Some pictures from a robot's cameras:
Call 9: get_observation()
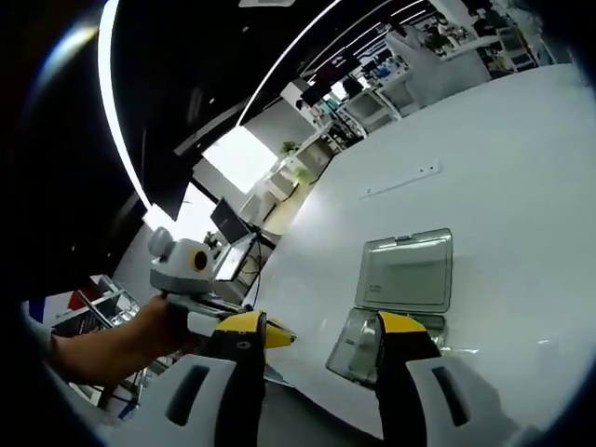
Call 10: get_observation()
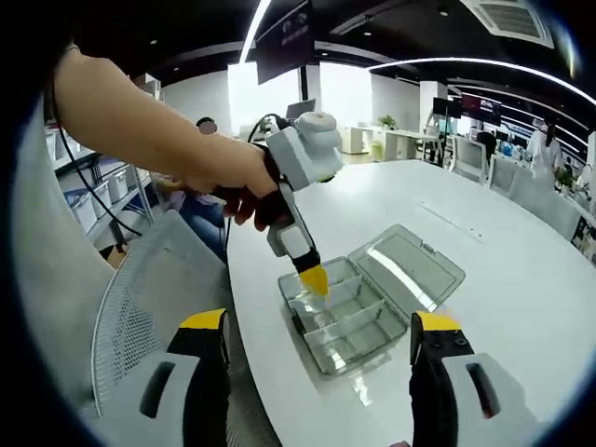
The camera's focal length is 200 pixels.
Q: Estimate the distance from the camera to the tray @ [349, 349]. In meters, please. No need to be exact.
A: The z-distance from the camera to the tray @ [349, 349] is 0.2 metres.
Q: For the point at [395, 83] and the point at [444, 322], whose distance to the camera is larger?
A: Of the point at [395, 83] and the point at [444, 322], the one farther from the camera is the point at [395, 83].
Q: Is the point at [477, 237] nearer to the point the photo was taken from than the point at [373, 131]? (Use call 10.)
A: yes
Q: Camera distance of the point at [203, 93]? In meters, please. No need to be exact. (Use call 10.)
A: The picture puts the point at [203, 93] at a depth of 2.8 metres.
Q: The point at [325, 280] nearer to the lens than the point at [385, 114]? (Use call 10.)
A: yes
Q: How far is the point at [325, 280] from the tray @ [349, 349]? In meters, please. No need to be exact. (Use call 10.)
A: The distance separating the point at [325, 280] and the tray @ [349, 349] is roughly 0.1 metres.
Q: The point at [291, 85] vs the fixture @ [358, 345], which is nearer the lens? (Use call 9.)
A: Of the point at [291, 85] and the fixture @ [358, 345], nearest the camera position is the fixture @ [358, 345].
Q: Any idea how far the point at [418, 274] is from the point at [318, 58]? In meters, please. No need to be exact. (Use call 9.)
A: The estimated distance from the point at [318, 58] to the point at [418, 274] is 5.7 metres.
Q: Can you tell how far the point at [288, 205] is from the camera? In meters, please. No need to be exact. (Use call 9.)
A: The z-distance from the camera to the point at [288, 205] is 4.1 metres.
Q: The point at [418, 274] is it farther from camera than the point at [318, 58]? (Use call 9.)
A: no
